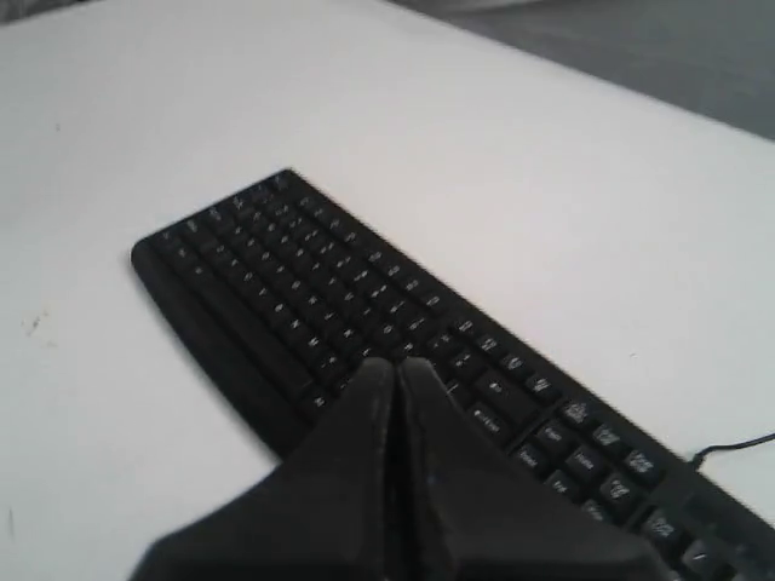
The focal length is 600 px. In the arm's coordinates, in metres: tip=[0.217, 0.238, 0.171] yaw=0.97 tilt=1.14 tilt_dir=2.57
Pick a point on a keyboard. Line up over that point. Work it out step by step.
Keyboard: at (275, 287)
Going straight down, the gripper lands: below the image
Gap right in the image ≈ -0.081 m
Gap up in the image ≈ 0.204 m
Image right, in the arm's axes = (cos(yaw), sin(yaw)) = (cos(0.97), sin(0.97)) = (0.565, 0.825)
Image up, in the arm's axes = (-sin(yaw), cos(yaw)) = (-0.825, 0.565)
Move = gap right · image right + gap up · image up = -0.081 · (0.565, 0.825) + 0.204 · (-0.825, 0.565) = (-0.214, 0.048) m
New position = tip + move = (0.217, 0.238) + (-0.214, 0.048) = (0.003, 0.286) m
Length of the move = √((-0.214)² + 0.048²) = 0.219 m
Lined up to begin with (within 0.02 m)? 0.219 ≥ 0.02, so no
